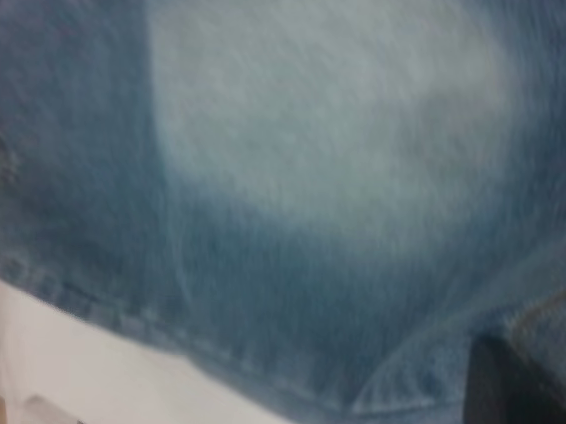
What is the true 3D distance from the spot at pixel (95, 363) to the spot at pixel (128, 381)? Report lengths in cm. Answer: ~3.2 centimeters
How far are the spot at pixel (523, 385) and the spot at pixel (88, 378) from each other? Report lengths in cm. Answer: My estimate is 32.2 centimeters.
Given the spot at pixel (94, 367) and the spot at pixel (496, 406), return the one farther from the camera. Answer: The spot at pixel (94, 367) is further.
